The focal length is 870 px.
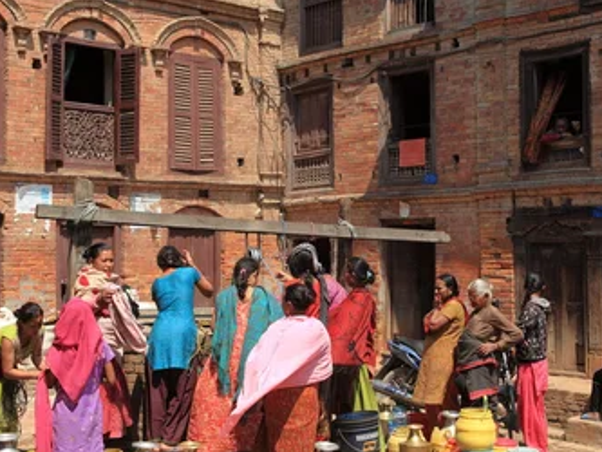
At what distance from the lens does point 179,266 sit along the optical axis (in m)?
8.22

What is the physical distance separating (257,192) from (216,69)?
2.69m

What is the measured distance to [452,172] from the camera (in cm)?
1560

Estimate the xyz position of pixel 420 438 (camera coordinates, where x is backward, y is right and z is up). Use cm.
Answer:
(-863, 117, -209)

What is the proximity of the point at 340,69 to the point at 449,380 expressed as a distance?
31.1ft

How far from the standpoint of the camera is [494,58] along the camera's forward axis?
49.0ft

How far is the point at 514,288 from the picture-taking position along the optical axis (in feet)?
47.5

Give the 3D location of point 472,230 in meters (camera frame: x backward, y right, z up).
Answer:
(-15.22, 3.01, -0.08)

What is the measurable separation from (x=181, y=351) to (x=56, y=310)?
8.13 meters

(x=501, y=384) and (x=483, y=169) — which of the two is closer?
(x=501, y=384)

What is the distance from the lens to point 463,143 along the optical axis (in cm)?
1545

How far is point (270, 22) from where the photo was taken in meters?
18.5

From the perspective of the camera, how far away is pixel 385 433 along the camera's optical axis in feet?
29.4

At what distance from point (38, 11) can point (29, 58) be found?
871mm

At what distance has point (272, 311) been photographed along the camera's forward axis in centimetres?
792

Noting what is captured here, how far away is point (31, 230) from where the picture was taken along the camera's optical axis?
15391mm

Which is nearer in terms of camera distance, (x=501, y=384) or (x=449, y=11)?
(x=501, y=384)

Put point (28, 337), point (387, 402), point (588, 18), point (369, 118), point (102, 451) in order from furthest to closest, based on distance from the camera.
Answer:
point (369, 118) > point (588, 18) > point (387, 402) > point (28, 337) > point (102, 451)

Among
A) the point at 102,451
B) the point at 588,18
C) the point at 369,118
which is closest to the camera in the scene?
the point at 102,451

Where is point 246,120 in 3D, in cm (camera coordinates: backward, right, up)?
(-1825, -114, 222)

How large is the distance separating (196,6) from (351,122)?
3887 mm

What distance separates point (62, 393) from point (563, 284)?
31.3ft

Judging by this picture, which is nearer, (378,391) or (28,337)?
(28,337)
